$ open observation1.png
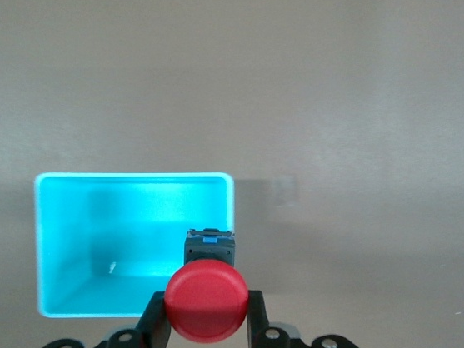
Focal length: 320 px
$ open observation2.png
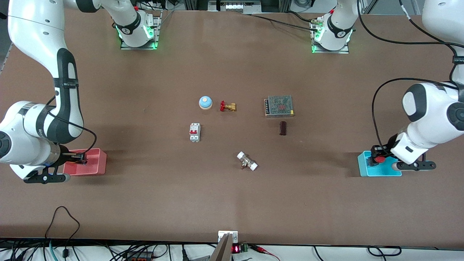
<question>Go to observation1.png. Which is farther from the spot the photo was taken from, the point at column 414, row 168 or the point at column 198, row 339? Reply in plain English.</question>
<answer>Out of the point at column 414, row 168 and the point at column 198, row 339, the one further from the camera is the point at column 414, row 168.</answer>
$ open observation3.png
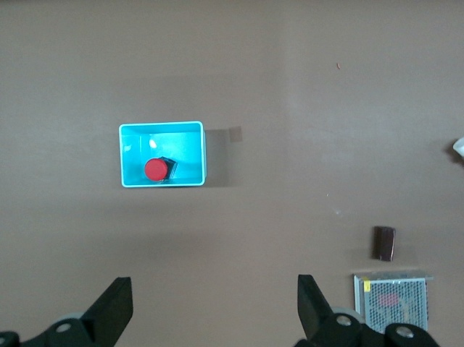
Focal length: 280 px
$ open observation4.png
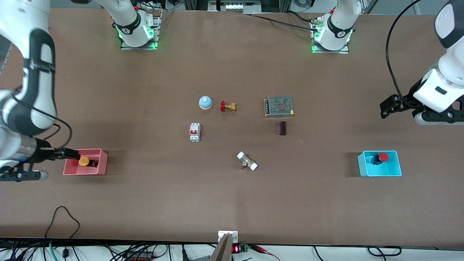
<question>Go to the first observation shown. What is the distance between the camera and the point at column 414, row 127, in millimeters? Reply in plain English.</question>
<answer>The point at column 414, row 127 has a depth from the camera of 307 millimeters.</answer>
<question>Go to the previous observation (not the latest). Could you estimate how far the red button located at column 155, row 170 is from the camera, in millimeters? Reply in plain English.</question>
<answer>The estimated depth of the red button located at column 155, row 170 from the camera is 465 millimeters.</answer>
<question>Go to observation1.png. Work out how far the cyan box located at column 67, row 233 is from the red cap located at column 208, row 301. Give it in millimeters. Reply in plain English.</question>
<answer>Taking depth into account, the cyan box located at column 67, row 233 and the red cap located at column 208, row 301 are 180 millimeters apart.</answer>
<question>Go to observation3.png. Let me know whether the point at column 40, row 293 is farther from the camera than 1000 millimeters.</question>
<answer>No</answer>
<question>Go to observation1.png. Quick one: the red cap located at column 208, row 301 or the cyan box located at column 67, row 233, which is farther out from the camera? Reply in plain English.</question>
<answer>Of the cyan box located at column 67, row 233 and the red cap located at column 208, row 301, the one with the larger depth is the cyan box.</answer>
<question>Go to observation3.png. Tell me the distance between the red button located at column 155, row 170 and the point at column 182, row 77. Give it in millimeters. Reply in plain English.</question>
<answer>Between the red button located at column 155, row 170 and the point at column 182, row 77, the distance is 194 millimeters.</answer>
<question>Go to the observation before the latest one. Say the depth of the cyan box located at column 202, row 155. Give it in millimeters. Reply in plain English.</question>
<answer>Judging by eye, the cyan box located at column 202, row 155 is 472 millimeters from the camera.</answer>
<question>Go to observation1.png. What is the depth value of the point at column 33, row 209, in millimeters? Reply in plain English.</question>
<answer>The estimated depth of the point at column 33, row 209 from the camera is 299 millimeters.</answer>
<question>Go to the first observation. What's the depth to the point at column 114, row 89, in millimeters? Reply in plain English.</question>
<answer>The camera sees the point at column 114, row 89 at a depth of 300 millimeters.</answer>
